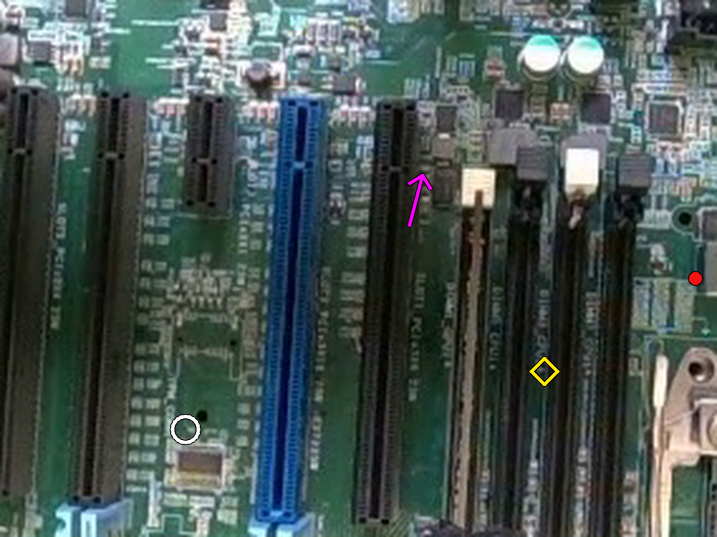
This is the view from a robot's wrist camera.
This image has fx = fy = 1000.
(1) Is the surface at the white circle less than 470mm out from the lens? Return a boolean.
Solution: True
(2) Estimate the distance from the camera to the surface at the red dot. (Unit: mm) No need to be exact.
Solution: Around 212mm.
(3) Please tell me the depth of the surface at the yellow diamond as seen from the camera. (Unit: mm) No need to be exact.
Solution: The depth is 212mm.
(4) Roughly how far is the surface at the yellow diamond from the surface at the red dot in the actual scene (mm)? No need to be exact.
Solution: It's about 38mm.
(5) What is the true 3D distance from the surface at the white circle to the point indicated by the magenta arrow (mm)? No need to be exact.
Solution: Somewhere around 77mm.
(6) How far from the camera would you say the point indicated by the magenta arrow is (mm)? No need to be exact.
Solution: Around 219mm.
